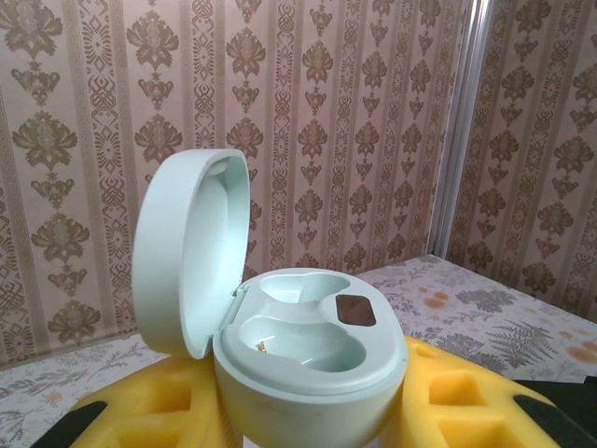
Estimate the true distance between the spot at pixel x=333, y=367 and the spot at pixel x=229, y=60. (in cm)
58.7 centimeters
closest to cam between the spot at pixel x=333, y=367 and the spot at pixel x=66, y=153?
The spot at pixel x=333, y=367
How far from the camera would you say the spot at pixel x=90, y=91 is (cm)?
48.2 centimeters
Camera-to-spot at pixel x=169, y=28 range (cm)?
51.2 centimeters
